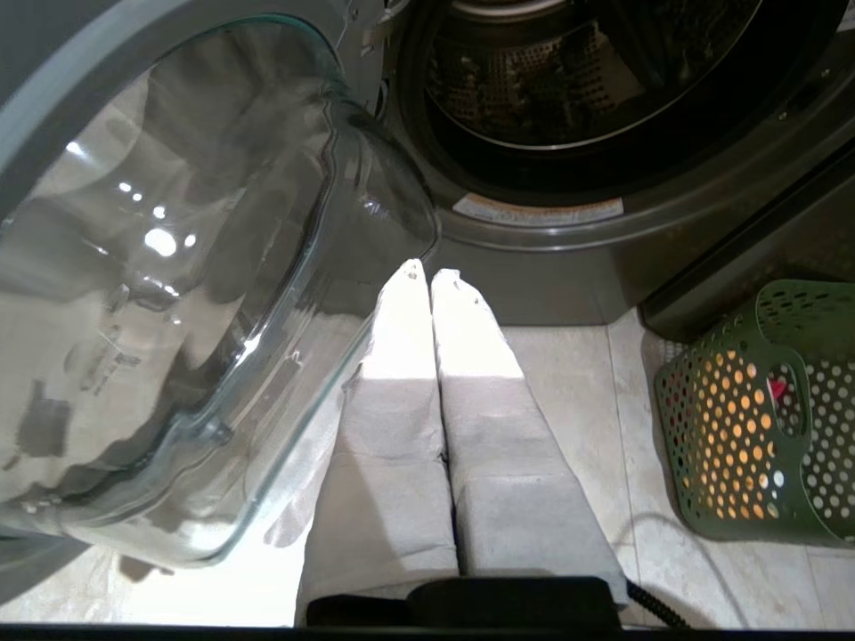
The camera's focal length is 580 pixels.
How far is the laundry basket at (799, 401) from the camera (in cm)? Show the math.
True size: about 38.0 cm
Endpoints: (799, 281), (799, 542)
Size in the image = 542 - 281 = 261 px
Distance = focal length * true size / size in the image = 580 * 38.0 / 261 = 84.4 cm
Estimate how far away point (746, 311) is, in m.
0.817
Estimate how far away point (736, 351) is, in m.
0.831
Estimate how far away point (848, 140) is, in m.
0.661
